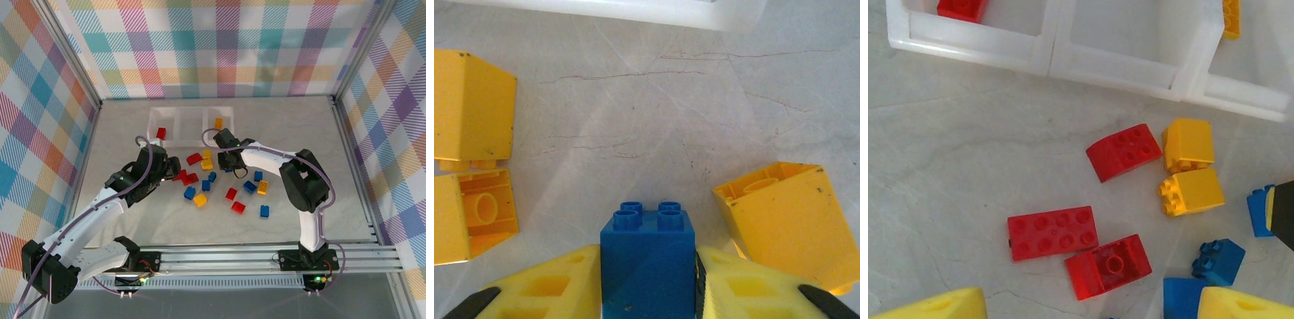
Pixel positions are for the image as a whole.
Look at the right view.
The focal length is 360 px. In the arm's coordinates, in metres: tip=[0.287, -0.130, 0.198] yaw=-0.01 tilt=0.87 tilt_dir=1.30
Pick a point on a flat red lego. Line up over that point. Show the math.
Flat red lego: pixel (1051, 232)
Spot straight below the gripper: (1020, 310)
Error right in the picture ≈ 0.017 m
Error up in the picture ≈ 0.053 m
Picture right, in the arm's axes = (cos(yaw), sin(yaw)) = (cos(-0.01), sin(-0.01)) = (1.000, -0.010)
Picture up, in the arm's axes = (-sin(yaw), cos(yaw)) = (0.010, 1.000)
Move = error right × picture right + error up × picture up = 0.017 × (1.000, -0.010) + 0.053 × (0.010, 1.000) = (0.018, 0.053) m
Target = tip + move = (0.287, -0.130) + (0.018, 0.053) = (0.305, -0.077) m
Distance to move = √(0.018² + 0.053²) = 0.056 m
Lined up to begin with (within 0.02 m)? 0.056 ≥ 0.02, so no
